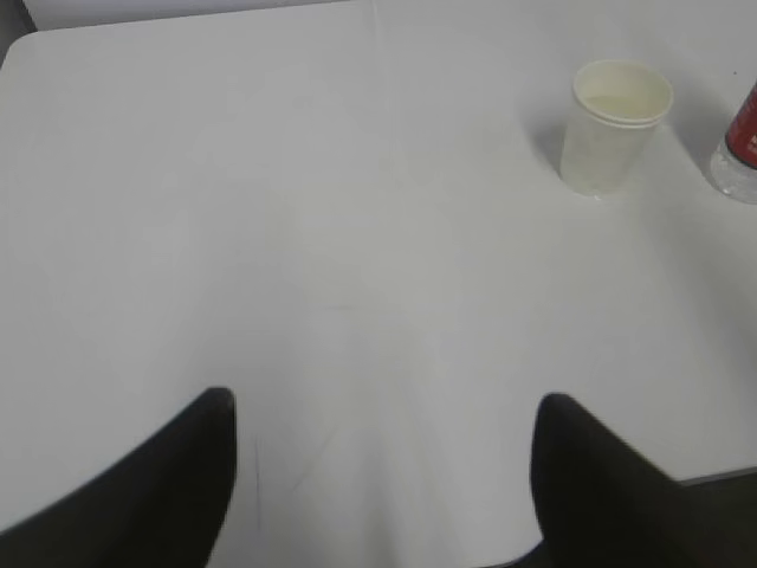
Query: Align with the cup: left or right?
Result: right
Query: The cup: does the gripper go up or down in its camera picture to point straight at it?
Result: up
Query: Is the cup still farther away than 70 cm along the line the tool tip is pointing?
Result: no
